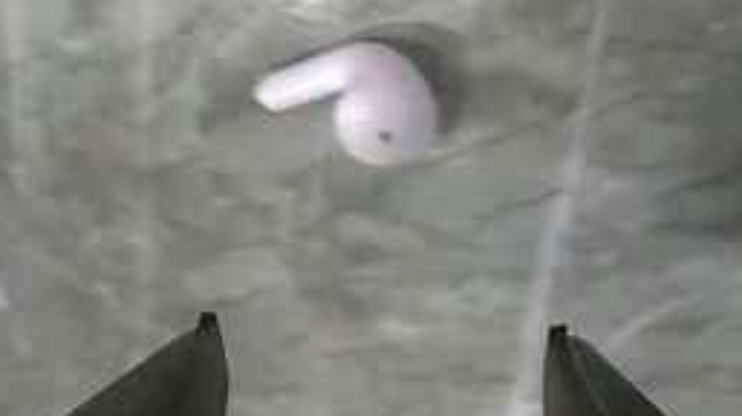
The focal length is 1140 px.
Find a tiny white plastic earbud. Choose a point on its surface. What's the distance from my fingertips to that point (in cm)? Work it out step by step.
Where the fingertips would meet: pixel (381, 354), depth: about 14.9 cm
Tiny white plastic earbud: pixel (385, 117), depth: about 16.5 cm
Forward = object depth - fingertip depth = 16.5 - 14.9 = 1.6 cm
Right of the fingertips: about 0.0 cm
Down from the fingertips: about -3.2 cm
Total distance = sqrt(forward^2 + right^2 + down^2) = sqrt(1.6^2 + 0.0^2 + (-3.2)^2) = 3.6 cm
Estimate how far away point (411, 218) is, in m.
0.188
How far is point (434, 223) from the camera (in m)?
0.186
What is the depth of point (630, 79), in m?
0.159
